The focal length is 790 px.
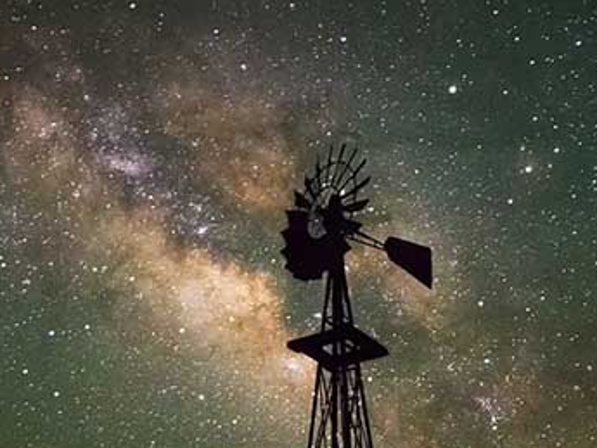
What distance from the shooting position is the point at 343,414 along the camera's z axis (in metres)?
17.0

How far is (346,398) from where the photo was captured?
56.7 feet

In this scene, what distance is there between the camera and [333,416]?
56.6 feet

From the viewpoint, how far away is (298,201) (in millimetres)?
19519

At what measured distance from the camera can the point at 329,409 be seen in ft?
58.1

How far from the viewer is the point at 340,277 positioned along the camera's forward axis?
18167mm

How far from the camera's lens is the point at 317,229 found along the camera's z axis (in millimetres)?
19274

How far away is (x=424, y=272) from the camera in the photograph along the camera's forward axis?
1875cm

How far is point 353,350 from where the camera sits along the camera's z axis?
17.7m
